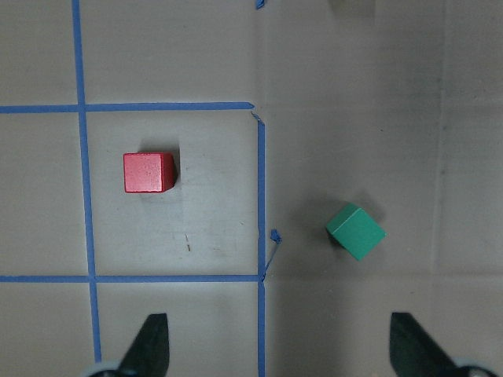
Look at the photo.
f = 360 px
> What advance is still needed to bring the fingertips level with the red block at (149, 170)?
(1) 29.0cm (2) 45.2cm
1
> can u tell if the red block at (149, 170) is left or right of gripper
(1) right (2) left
2
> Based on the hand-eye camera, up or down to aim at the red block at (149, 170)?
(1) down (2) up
2
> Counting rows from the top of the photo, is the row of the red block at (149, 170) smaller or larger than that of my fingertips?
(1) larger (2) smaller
2
